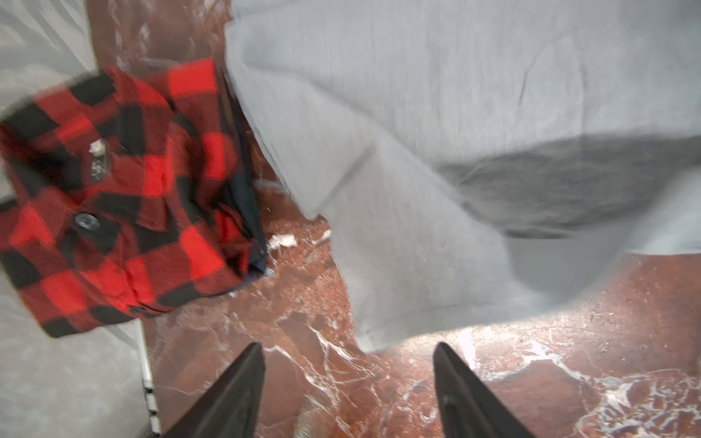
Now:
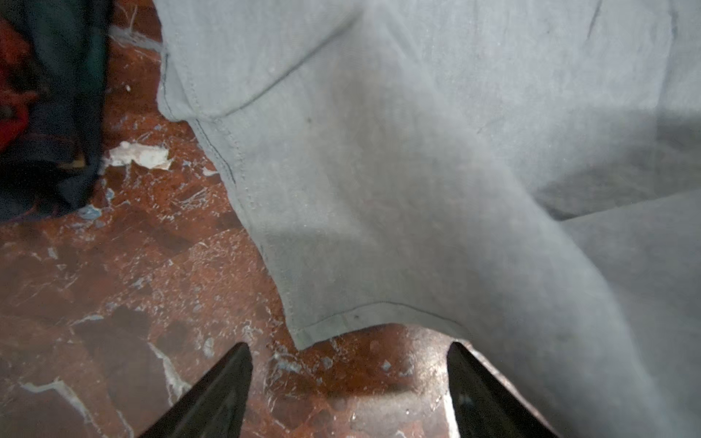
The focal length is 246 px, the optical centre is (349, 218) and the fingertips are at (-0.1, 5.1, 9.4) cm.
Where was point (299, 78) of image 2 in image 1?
[353, 182]
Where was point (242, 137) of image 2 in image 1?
[328, 219]
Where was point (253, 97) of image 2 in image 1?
[329, 198]
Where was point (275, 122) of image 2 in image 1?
[343, 207]
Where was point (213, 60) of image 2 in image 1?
[307, 182]
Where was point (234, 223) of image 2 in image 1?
[332, 264]
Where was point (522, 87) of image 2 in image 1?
[476, 152]
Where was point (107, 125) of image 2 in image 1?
[264, 229]
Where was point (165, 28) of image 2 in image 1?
[278, 172]
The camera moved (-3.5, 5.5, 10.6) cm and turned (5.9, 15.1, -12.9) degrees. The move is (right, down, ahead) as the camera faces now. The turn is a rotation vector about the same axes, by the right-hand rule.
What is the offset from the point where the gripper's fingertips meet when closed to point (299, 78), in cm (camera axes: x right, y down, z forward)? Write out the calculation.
Match in image 1: (353, 182)
Lens distortion: small
With the camera's turn undone = (353, 182) rotated by (-5.9, -15.1, 12.9) degrees = (293, 201)
Disparity in y = 201 - 78 = 123 px
Pixels from centre = 201 - 218 = -17 px
Depth = (focal length * move down - pixels from centre * move ahead) / disparity = (246 * 5.5 - (-17) * 10.6) / 123 = (1353 - (-180.2)) / 123 = 1533.2 / 123 = 12.5 cm
Right of the camera: about -2.5 cm
Down from the camera: about -6.7 cm
From the fingertips = (right, down, depth) - fingertips = (-2.5, -6.7, 12.5) - (-0.1, 5.1, 9.4) = (-2.4, -11.8, 3.1) cm
Between the fingers? no
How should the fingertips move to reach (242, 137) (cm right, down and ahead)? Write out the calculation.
Match in image 1: (328, 219)
Lens distortion: small
With the camera's turn undone = (328, 219) rotated by (-5.9, -15.1, 12.9) degrees = (257, 233)
Disparity in y = 233 - 137 = 96 px
Pixels from centre = 233 - 218 = 15 px
Depth = (focal length * move down - pixels from centre * move ahead) / disparity = (246 * 5.5 - 15 * 10.6) / 96 = (1353 - 159) / 96 = 1194 / 96 = 12.4 cm
Right of the camera: about -5.4 cm
Down from the camera: about -3.8 cm
From the fingertips = (right, down, depth) - fingertips = (-5.4, -3.8, 12.4) - (-0.1, 5.1, 9.4) = (-5.3, -8.9, 3.0) cm
Between the fingers? no
